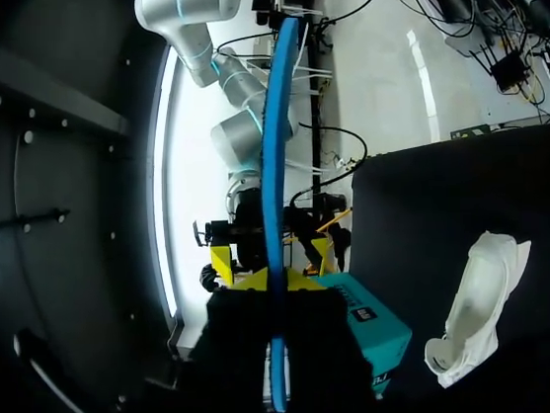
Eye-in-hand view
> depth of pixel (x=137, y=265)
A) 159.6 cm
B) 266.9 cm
B
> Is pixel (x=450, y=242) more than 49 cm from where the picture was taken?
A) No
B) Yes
A
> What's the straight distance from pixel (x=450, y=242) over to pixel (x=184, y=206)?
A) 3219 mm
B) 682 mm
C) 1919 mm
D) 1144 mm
A
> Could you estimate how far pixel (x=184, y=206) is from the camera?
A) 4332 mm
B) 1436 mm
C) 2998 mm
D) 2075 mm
C
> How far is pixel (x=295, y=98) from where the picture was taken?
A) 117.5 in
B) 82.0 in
A
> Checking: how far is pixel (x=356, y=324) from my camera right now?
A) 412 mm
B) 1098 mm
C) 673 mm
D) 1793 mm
A
